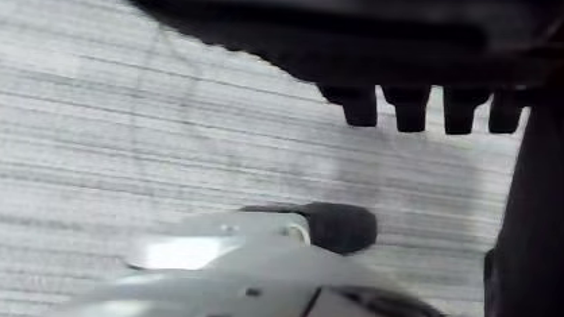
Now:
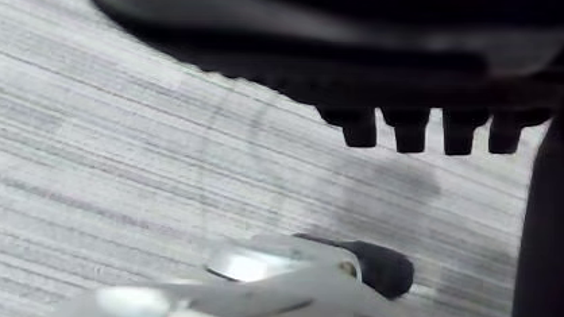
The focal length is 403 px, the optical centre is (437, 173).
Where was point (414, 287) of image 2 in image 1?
[380, 237]
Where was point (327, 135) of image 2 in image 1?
[256, 98]
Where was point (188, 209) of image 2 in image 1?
[120, 202]
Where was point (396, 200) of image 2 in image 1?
[344, 154]
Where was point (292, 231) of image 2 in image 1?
[239, 205]
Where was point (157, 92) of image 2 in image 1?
[54, 82]
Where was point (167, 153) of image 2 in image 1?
[82, 146]
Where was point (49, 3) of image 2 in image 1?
out of view
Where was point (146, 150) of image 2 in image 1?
[58, 148]
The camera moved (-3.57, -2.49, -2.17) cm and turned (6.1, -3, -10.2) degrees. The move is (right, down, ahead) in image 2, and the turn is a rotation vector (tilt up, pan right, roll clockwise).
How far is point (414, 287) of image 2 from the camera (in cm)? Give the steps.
Same point in image 1: (380, 237)
Lens distortion: small
Without the rotation = (380, 237) rotated by (-6.1, 3, 10.2) degrees = (386, 272)
Parallax in x = 386 − 414 = -28 px
Pixels from centre = 386 − 437 = -51 px
Depth = (focal length × move right − pixels from centre × move ahead) / parallax = (403 × (-3.57) − (-51) × (-2.17)) / (-28) = (-1438.71 − 110.67) / (-28) = -1549.38 / (-28) = 55.3 cm
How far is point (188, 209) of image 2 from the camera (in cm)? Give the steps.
Same point in image 1: (120, 202)
Lens distortion: small
Without the rotation = (120, 202) rotated by (-6.1, 3, 10.2) degrees = (147, 190)
Parallax in x = 147 − 188 = -41 px
Pixels from centre = 147 − 437 = -290 px
Depth = (focal length × move right − pixels from centre × move ahead) / parallax = (403 × (-3.57) − (-290) × (-2.17)) / (-41) = (-1438.71 − 629.3) / (-41) = -2068.01 / (-41) = 50.4 cm
